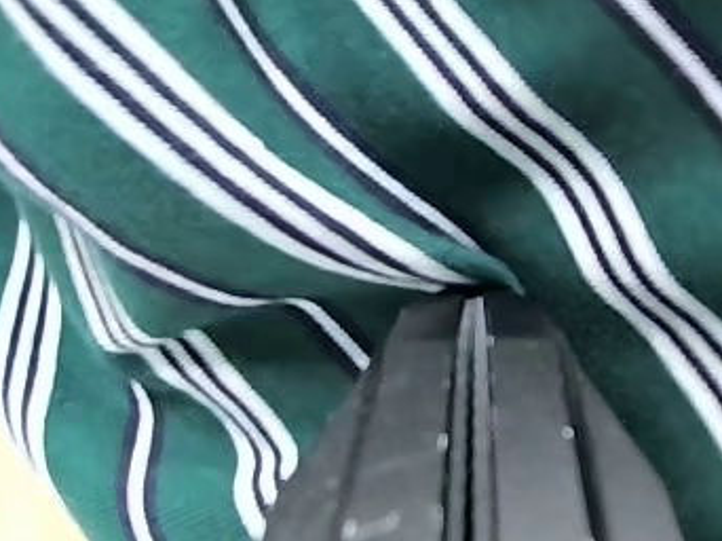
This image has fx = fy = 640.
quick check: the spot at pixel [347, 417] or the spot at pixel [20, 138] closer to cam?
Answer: the spot at pixel [347, 417]
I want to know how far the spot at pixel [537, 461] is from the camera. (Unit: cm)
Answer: about 6.1 cm
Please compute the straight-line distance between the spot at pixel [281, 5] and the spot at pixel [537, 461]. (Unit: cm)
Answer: about 6.1 cm
